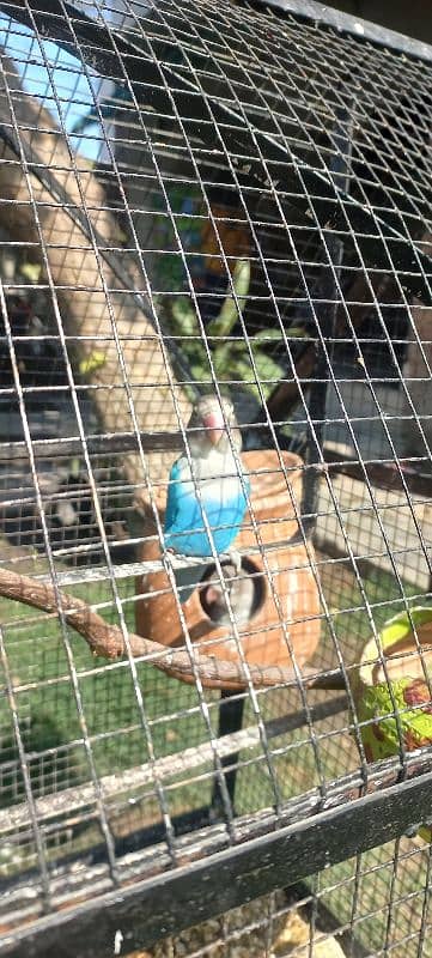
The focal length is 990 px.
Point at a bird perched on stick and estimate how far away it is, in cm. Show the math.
Position in the image: (207, 489)
Endpoints: (183, 601), (217, 398)
Size in pixels = √((217 - 183)² + (601 - 398)²) = 206 px
Physical size ≈ 15.2 cm
Depth = focal length · physical size / size in pixels = 990 · 15.2 / 206 = 73.0 cm
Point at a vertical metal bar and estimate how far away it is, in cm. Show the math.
Position in the image: (327, 317)
Endpoints: (309, 533), (345, 109)
Size in pixels = √((345 - 309)² + (533 - 109)²) = 426 px
Physical size ≈ 36.4 cm
Depth = focal length · physical size / size in pixels = 990 · 36.4 / 426 = 84.6 cm
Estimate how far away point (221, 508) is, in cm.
72.6
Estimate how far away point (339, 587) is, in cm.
111.1
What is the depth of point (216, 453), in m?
0.75
